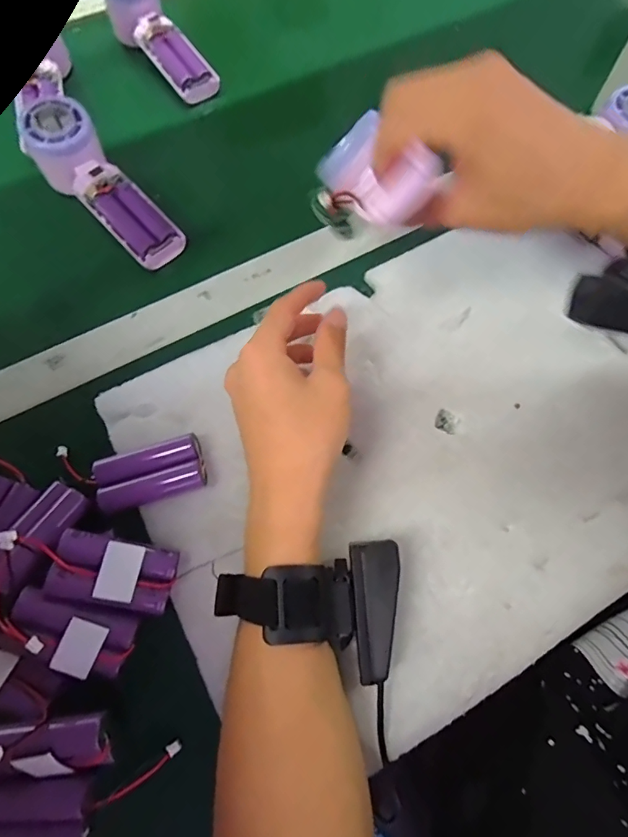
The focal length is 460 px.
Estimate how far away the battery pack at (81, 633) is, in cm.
25.5
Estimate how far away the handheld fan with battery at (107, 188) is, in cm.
38.0
